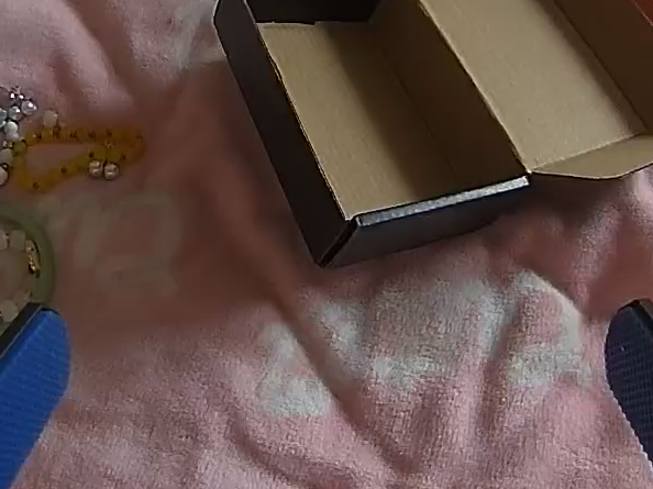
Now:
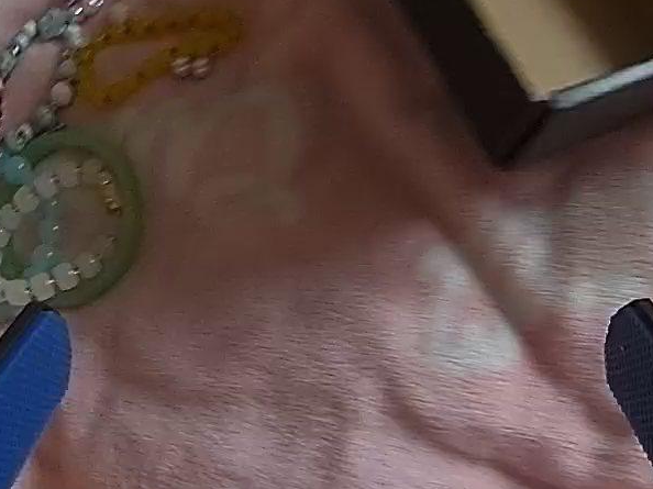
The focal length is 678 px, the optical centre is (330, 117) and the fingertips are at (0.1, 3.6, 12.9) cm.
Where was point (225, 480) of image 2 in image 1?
[105, 481]
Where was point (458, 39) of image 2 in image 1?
[298, 171]
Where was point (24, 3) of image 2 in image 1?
out of view
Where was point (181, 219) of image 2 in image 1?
[84, 284]
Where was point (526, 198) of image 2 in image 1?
[344, 293]
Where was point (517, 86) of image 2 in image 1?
[336, 209]
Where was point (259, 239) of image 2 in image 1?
[143, 305]
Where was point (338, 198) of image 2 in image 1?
[204, 280]
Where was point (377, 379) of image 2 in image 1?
[224, 413]
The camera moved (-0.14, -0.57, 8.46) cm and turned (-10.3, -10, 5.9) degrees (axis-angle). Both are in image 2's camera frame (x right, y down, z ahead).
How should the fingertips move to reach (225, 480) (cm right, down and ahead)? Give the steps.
Same point in image 1: (105, 481)
Lens distortion: too large to triangulate
Estimated depth ≈ 20.1 cm
Right of the camera ≈ -3.5 cm
Down from the camera ≈ 12.1 cm
Offset = (right, down, depth) − fingertips = (-3.5, 12.1, 20.1) − (0.1, 3.6, 12.9) = (-3.6, 8.5, 7.2) cm
Between the fingers? no
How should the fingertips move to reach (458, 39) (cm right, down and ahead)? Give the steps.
Same point in image 1: (298, 171)
Lens distortion: too large to triangulate
Estimated depth ≈ 19.4 cm
Right of the camera = (x − centre x) × depth ÷ focal length = (458 − 330) × 19.4 ÷ 678 = 3.7 cm
Down from the camera = (y − centre y) × depth ÷ focal length = (39 − 117) × 19.4 ÷ 678 = -2.2 cm
Offset = (right, down, depth) − fingertips = (3.7, -2.2, 19.4) − (0.1, 3.6, 12.9) = (3.6, -5.8, 6.5) cm
Between the fingers? no
